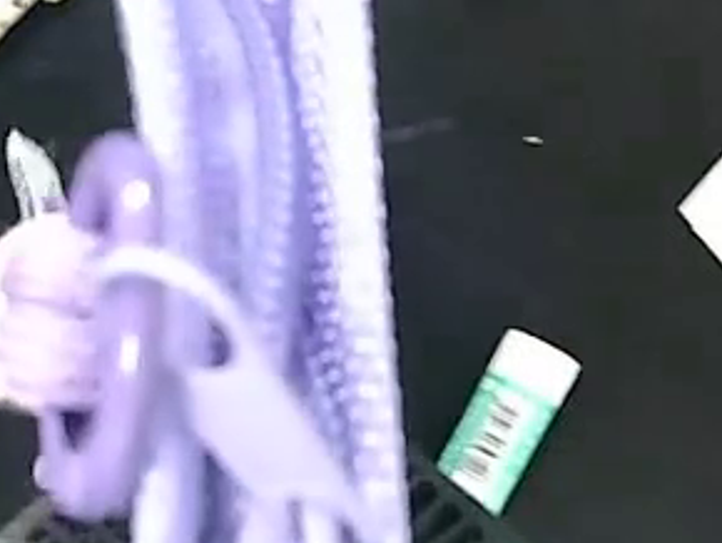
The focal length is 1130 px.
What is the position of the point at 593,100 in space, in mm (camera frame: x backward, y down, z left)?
(-307, -46, -63)

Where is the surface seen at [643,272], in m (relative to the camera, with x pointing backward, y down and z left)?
(-0.307, 0.000, -0.076)

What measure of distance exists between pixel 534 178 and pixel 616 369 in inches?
2.22

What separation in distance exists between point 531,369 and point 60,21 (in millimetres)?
152

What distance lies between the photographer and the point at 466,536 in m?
0.11

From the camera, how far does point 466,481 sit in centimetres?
29.3

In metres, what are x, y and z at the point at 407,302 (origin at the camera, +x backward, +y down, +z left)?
(-0.300, 0.008, -0.012)

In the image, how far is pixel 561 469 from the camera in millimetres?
303

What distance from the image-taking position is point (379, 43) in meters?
0.30

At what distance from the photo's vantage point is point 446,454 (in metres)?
0.29

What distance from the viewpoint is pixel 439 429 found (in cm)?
30.0

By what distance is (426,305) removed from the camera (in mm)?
300

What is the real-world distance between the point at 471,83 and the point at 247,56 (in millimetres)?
209

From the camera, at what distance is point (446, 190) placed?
302 mm

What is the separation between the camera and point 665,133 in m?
0.31

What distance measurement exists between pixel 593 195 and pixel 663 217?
0.02m

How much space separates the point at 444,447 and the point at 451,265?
0.05 metres

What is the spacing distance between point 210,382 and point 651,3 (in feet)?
0.81
